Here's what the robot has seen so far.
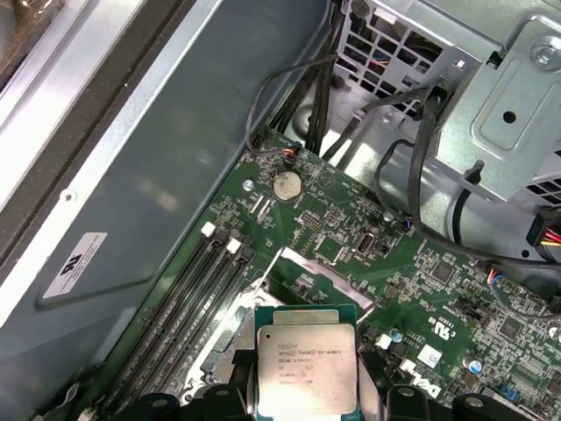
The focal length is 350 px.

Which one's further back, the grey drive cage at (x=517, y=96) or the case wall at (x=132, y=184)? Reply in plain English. The grey drive cage, I'd say.
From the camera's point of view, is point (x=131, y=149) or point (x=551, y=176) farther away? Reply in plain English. Point (x=551, y=176) is the more distant one.
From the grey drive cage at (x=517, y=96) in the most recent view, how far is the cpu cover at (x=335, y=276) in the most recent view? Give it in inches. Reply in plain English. Somewhere around 5.8 inches.
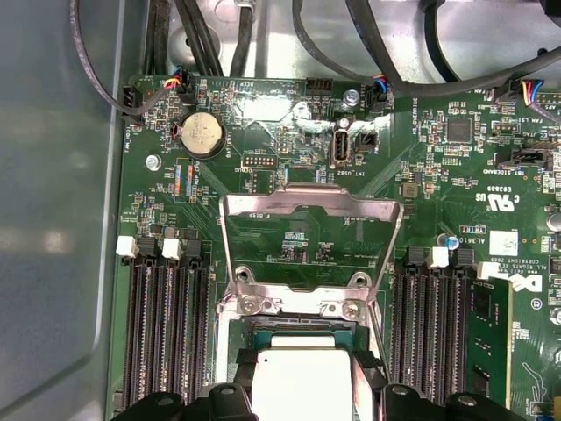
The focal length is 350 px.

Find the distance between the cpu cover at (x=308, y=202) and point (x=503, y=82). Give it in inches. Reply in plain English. My estimate is 4.7 inches.
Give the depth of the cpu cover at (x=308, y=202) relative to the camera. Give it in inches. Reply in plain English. The camera is 4.5 inches from the cpu cover at (x=308, y=202).
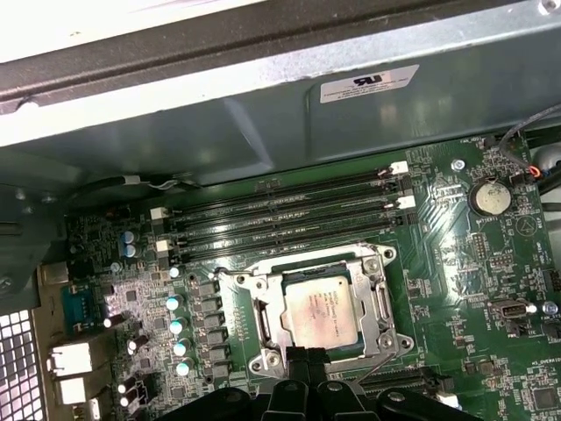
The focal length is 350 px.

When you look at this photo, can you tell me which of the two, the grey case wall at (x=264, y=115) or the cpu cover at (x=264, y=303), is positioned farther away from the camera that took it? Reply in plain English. Probably the cpu cover.
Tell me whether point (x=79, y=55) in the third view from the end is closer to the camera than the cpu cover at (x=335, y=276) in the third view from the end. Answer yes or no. no
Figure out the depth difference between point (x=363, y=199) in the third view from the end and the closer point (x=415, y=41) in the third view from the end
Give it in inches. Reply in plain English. About 2.5 inches.
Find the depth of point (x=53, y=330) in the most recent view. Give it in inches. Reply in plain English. About 8.3 inches from the camera.
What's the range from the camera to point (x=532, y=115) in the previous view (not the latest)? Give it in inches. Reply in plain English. Somewhere near 6.5 inches.
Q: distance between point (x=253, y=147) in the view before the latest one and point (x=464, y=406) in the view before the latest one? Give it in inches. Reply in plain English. 5.1 inches or so.
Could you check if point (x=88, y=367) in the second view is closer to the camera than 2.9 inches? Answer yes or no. no
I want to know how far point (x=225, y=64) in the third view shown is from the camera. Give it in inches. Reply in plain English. I'd estimate 3.0 inches.
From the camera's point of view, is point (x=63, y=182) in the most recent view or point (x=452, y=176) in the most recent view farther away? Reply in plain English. Probably point (x=452, y=176) in the most recent view.
